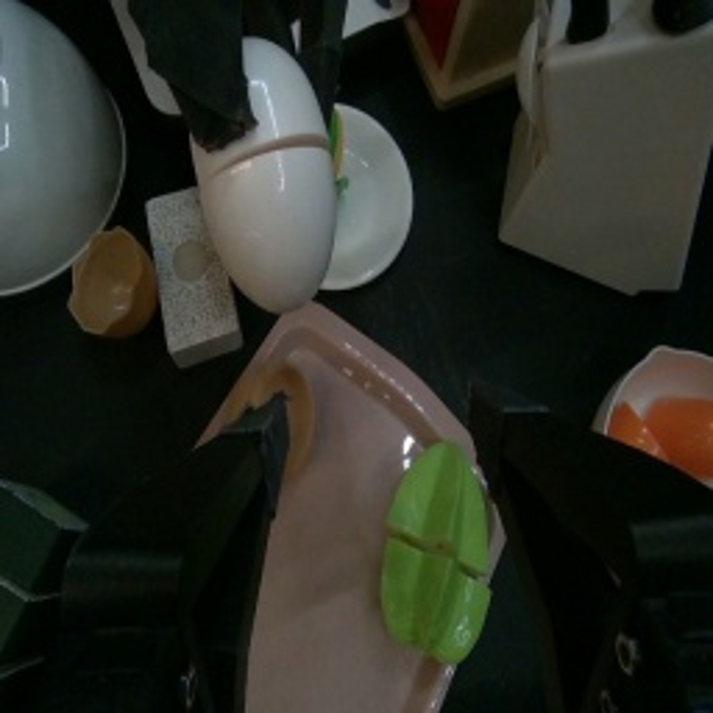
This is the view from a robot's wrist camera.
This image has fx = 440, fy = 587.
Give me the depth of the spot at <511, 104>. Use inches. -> 14.8 in
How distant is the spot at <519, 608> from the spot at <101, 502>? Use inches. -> 10.4 in
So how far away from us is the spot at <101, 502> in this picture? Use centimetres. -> 26.6 cm
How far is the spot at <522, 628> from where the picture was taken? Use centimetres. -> 26.9 cm
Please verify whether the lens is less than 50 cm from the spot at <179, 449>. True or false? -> true
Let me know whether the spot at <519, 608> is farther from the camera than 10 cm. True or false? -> true
